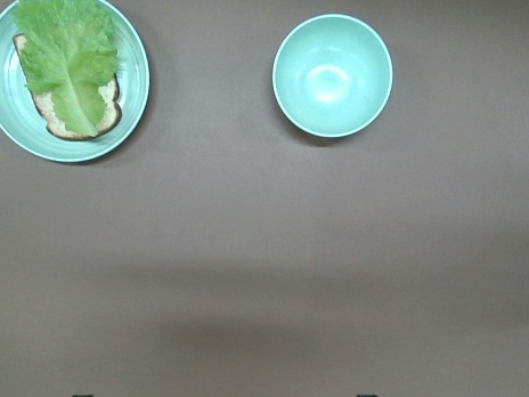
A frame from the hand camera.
how wide the green bowl located at 333,66 is? 13.5 cm.
